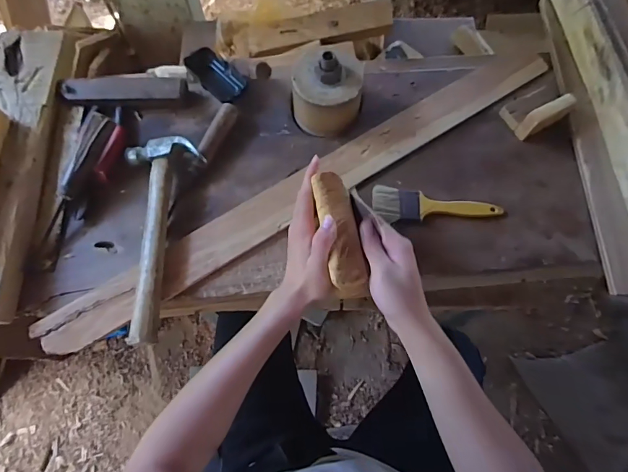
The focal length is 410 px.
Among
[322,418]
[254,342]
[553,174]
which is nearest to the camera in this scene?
[254,342]

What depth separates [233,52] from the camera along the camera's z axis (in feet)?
2.587

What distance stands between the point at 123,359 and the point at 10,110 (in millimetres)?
873

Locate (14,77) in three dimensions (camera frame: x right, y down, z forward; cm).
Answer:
(-45.3, -23.9, 60.4)

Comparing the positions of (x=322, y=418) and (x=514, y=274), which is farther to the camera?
(x=322, y=418)

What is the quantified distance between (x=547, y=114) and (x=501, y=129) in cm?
6.6

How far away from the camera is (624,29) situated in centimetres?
67.6

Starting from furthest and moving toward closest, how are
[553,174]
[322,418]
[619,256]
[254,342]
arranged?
[322,418]
[553,174]
[619,256]
[254,342]

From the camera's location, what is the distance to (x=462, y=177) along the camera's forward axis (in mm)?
595

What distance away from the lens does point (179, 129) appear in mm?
618

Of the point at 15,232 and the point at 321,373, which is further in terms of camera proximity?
the point at 321,373

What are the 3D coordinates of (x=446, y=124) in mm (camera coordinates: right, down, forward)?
(200, -169, 617)

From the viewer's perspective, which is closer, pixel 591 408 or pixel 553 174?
pixel 553 174

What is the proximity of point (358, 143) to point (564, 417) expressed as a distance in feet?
3.552

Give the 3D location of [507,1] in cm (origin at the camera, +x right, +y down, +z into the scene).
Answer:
(82.2, -99.6, 173.9)

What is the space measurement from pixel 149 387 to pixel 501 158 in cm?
112.1

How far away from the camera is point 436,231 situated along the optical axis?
0.569 metres

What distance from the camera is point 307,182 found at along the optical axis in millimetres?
473

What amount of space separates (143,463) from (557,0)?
891 mm

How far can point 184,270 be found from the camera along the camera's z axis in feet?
1.749

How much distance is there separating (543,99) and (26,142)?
75.6 centimetres

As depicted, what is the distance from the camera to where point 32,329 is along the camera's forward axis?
502 millimetres

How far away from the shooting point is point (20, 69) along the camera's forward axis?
2.004ft
